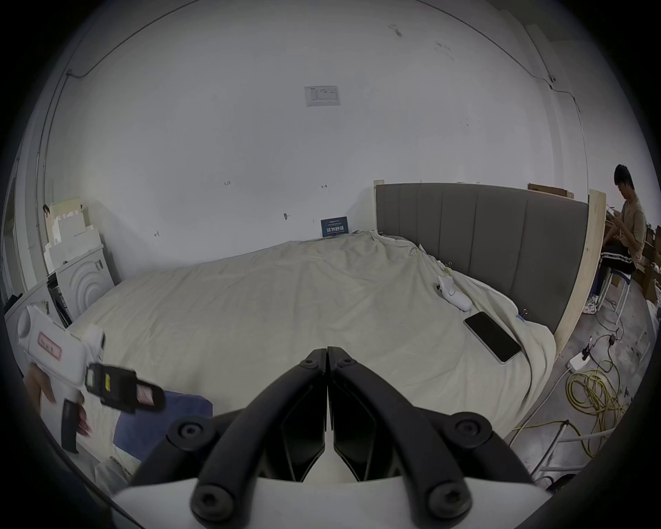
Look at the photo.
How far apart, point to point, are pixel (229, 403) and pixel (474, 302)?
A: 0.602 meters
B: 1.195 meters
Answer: A
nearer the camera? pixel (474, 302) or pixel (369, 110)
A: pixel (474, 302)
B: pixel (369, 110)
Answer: A
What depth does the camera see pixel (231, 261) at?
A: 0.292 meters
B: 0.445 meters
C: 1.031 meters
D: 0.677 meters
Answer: C
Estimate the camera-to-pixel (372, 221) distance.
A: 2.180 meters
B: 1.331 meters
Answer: B
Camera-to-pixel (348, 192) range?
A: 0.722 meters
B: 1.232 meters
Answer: B
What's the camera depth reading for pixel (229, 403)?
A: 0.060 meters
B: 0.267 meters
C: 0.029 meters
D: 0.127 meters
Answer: B
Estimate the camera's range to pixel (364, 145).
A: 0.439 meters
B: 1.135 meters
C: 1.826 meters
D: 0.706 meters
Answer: B
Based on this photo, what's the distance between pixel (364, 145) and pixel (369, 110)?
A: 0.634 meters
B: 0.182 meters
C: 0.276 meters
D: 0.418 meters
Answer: C
